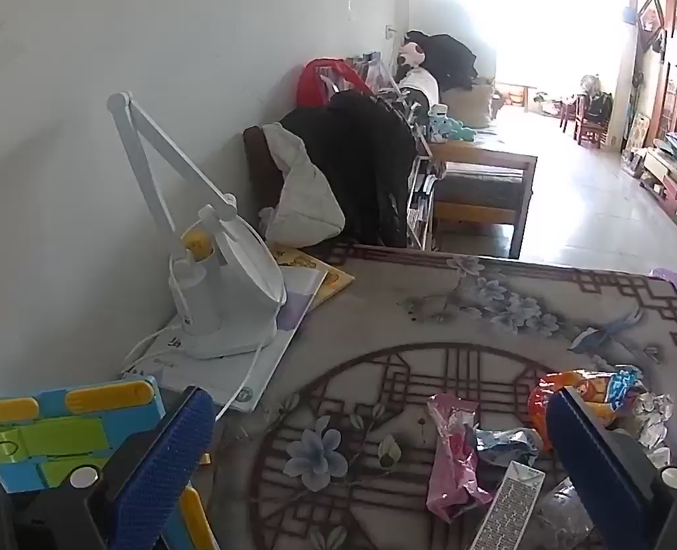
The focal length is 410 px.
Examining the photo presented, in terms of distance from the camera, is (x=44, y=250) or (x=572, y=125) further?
(x=572, y=125)

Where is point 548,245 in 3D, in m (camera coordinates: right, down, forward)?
(1.224, -0.177, 2.171)

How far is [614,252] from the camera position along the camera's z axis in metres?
2.092

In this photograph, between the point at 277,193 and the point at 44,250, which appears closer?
the point at 44,250

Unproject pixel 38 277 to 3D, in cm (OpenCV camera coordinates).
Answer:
(-33.0, 0.2, 36.1)

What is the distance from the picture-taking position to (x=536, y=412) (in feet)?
1.343

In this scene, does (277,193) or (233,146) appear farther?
(277,193)

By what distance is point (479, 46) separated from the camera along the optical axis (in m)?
3.050

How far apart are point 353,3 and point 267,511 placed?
1.681 meters

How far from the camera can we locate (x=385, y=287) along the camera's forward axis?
0.665m

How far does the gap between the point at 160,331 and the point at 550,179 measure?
10.975 ft

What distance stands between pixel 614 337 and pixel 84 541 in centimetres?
66.5

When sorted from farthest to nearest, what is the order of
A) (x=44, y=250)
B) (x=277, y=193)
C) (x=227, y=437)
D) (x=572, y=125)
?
(x=572, y=125)
(x=277, y=193)
(x=227, y=437)
(x=44, y=250)

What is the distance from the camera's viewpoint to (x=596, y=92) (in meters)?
3.795

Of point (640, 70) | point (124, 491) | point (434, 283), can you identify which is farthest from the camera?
point (640, 70)

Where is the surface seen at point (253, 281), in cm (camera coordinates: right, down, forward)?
(-10.9, 0.9, 52.0)

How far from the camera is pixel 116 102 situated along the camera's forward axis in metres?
0.374

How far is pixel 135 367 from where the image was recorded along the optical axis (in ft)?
1.694

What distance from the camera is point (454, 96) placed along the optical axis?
9.717 ft

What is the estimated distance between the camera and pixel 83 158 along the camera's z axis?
0.405 m

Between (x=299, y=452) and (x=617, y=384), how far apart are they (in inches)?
14.38

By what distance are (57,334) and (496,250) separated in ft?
6.821

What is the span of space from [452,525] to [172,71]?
685 millimetres
